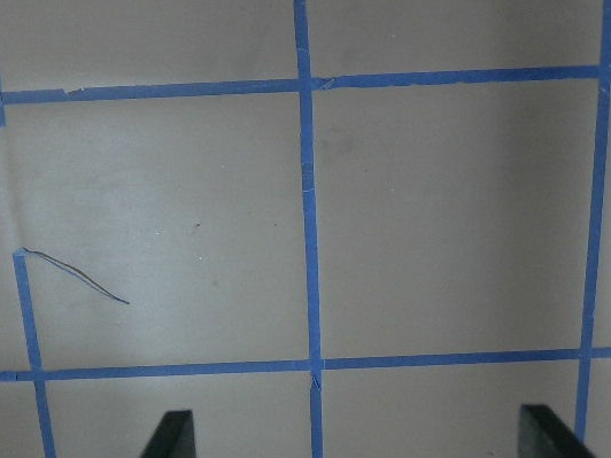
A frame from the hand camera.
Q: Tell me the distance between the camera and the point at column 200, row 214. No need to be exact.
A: about 446 mm
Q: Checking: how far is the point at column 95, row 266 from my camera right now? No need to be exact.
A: about 456 mm
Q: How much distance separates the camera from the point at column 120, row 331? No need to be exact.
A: about 469 mm
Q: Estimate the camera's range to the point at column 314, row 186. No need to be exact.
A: about 440 mm
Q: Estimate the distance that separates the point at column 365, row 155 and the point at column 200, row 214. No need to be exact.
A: about 145 mm
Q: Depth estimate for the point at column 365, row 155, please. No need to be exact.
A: about 434 mm
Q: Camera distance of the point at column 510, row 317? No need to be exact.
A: about 463 mm
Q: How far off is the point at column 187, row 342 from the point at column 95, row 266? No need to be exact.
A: about 102 mm
